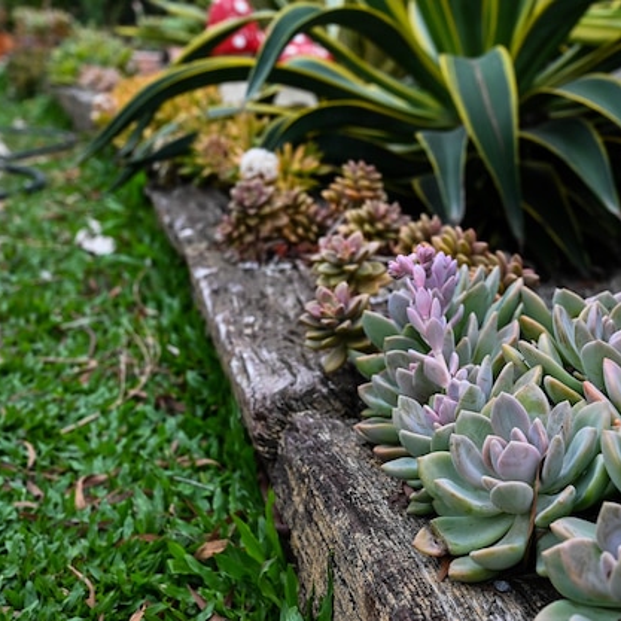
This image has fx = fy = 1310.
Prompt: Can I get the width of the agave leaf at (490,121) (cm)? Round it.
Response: 6 cm

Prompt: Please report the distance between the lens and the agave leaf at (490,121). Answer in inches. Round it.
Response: 60 in

